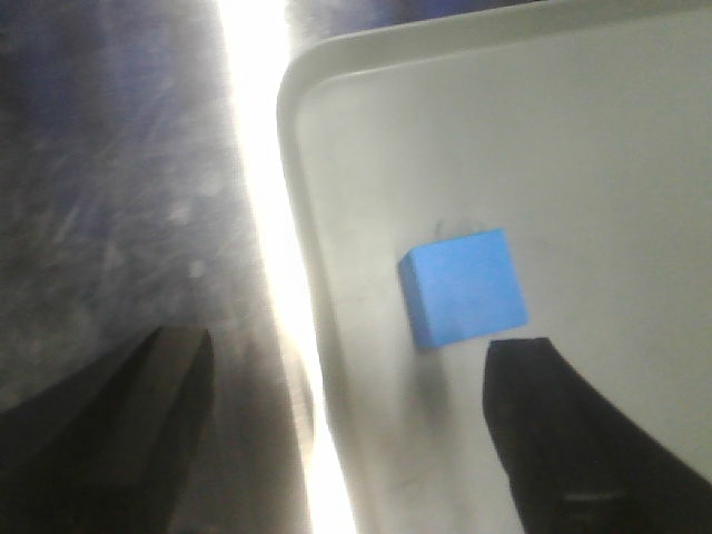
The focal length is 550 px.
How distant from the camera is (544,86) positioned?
249 millimetres

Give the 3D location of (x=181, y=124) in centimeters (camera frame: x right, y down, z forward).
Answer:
(-6.9, -5.1, 23.2)

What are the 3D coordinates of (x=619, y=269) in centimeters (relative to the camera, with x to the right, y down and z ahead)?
(11.5, 1.1, 23.6)

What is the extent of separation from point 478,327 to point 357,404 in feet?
0.196

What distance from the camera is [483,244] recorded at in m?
0.193

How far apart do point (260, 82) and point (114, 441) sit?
185 mm

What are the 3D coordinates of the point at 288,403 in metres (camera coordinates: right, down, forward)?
(-0.023, 0.062, 0.215)

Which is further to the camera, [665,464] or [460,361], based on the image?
[460,361]

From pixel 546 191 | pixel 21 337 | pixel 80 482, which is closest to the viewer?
pixel 80 482

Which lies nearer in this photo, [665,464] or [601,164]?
[665,464]

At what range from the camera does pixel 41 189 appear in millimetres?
223

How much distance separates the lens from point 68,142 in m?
0.227

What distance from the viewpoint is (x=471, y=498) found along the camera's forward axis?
0.691 ft

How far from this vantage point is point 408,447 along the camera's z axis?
21.2 centimetres

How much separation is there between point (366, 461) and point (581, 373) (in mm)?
92

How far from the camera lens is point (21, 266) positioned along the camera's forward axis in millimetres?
217

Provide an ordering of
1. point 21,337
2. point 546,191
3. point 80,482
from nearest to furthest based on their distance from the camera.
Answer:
1. point 80,482
2. point 21,337
3. point 546,191

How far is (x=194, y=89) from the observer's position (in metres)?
0.236

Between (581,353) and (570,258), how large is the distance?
1.53 inches

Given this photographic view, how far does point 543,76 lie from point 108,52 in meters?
0.190

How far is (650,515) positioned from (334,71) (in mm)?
203

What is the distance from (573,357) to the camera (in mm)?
222
